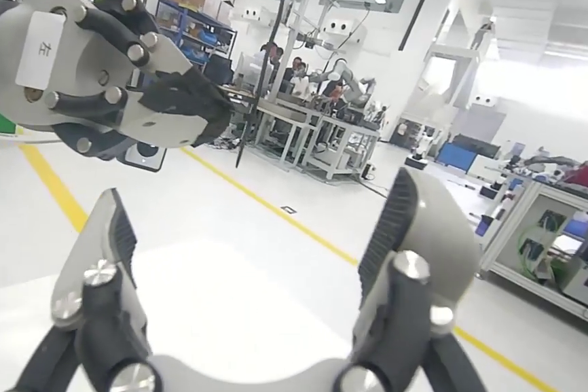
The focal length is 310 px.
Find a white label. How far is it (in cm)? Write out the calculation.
Pixel: (47, 26)
Edges: (30, 87), (50, 13)
Span in pixels = sqrt((50 - 30)^2 + (87 - 13)^2) = 77 px
Real span ≈ 3.8 cm
Distance from the camera = focal length * real span / span in pixels = 310 * 3.8 / 77 = 15.3 cm
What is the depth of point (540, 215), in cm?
249.1
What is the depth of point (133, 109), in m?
0.15
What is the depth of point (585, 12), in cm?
506.7
